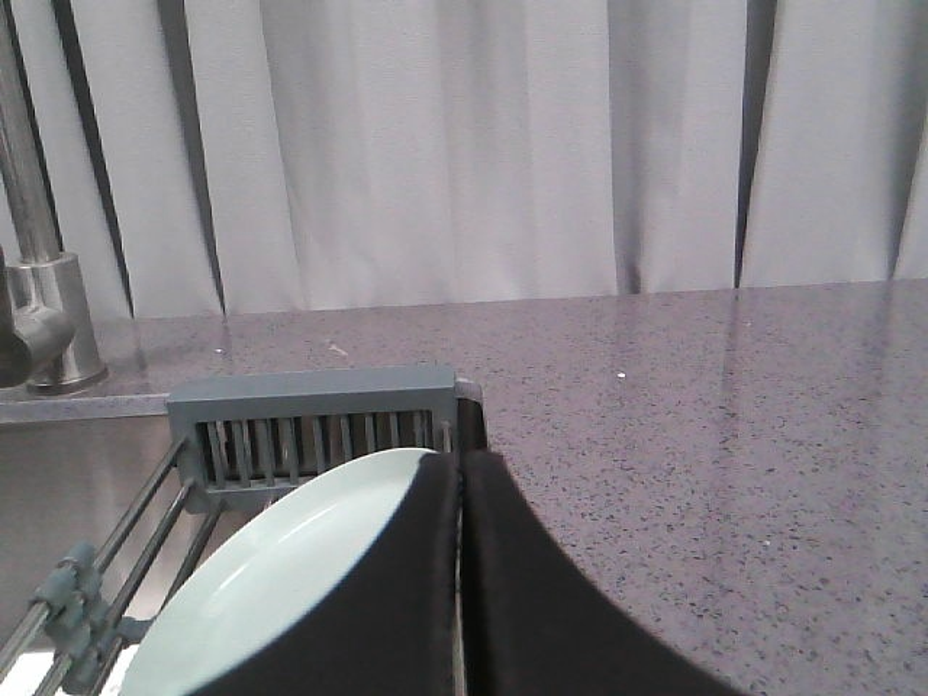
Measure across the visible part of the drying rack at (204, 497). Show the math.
True size ≈ 26.0 cm
Edges: (26, 612), (410, 367)
Size in the image = √((410 − 26)² + (612 − 367)²) = 456 px
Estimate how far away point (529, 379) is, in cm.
48.9
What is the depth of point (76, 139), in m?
0.620
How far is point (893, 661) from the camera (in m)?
0.247
